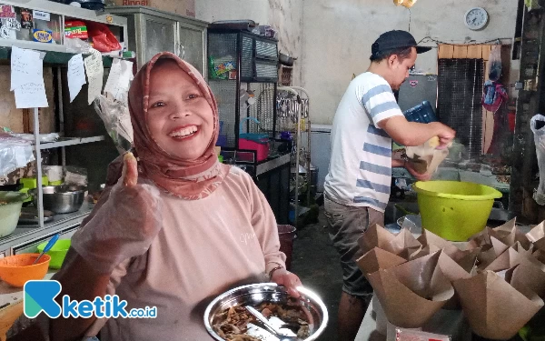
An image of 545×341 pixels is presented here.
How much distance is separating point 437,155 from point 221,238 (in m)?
1.73

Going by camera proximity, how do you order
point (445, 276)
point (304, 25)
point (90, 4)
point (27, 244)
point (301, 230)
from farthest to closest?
point (304, 25), point (301, 230), point (90, 4), point (27, 244), point (445, 276)

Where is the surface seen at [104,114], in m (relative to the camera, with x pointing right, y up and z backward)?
(-1.24, 0.42, -3.39)

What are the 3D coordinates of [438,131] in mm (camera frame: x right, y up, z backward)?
(946, 223, -2613)

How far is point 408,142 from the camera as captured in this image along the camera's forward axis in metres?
2.56

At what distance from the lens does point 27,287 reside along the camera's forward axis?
50.1 inches

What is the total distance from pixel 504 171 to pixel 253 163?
3.20 metres

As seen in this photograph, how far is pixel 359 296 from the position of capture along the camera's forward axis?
110 inches

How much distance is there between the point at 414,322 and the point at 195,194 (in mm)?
743

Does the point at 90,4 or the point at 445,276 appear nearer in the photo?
the point at 445,276

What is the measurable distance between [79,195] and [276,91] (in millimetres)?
3457

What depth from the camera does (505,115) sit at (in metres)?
7.23

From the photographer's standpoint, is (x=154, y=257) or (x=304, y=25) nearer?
(x=154, y=257)

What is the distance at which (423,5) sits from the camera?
7.67 m

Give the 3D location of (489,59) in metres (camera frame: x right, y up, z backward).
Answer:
(3.44, 1.76, -7.27)

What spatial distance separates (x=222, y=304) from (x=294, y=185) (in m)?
5.08

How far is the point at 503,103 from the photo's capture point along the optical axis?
722 cm

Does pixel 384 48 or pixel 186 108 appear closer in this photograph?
pixel 186 108

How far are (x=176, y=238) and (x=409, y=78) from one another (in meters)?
6.31

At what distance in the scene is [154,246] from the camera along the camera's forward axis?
1.35m

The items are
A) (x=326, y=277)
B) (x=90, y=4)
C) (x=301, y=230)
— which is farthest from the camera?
(x=301, y=230)

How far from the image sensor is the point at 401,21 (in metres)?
7.83

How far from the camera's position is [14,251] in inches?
101
